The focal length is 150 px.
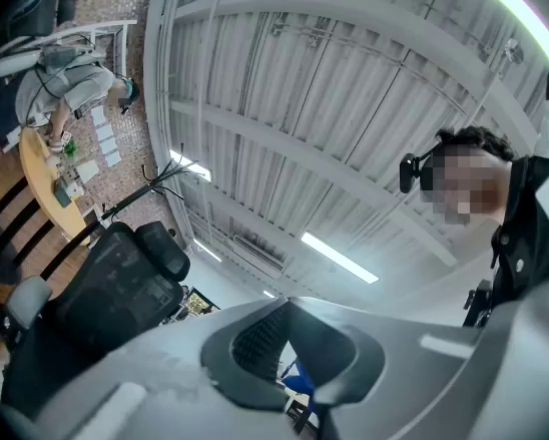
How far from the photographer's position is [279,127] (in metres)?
1.746

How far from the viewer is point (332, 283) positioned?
3.006m

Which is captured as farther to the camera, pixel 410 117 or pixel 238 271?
pixel 238 271

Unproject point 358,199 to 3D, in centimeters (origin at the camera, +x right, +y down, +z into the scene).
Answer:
(107.6, -26.0, 177.5)

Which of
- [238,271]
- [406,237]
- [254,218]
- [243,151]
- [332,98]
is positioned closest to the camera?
[332,98]

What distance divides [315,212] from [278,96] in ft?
5.478

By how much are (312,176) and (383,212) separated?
99.2 centimetres

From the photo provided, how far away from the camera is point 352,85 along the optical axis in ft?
3.525

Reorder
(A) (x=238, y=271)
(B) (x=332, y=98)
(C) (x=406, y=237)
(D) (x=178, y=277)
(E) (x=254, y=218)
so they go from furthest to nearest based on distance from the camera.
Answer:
(A) (x=238, y=271), (E) (x=254, y=218), (C) (x=406, y=237), (B) (x=332, y=98), (D) (x=178, y=277)

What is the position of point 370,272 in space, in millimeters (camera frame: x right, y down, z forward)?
(1134, 630, 1557)

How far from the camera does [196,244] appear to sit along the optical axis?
451.8 centimetres

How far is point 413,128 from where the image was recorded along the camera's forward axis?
98.8cm

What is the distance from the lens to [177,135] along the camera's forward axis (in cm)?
262.0

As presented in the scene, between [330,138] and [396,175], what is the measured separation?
862 millimetres

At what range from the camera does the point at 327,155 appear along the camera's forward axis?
5.300 feet

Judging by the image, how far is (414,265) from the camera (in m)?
1.797

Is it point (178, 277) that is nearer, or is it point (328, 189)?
point (178, 277)

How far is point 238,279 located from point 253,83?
14.707ft

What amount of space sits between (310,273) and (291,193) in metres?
1.889

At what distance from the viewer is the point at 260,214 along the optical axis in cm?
293.8

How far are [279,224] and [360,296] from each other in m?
2.410

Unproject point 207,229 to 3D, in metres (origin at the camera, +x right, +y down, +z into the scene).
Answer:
(-1.793, 0.244, 3.915)
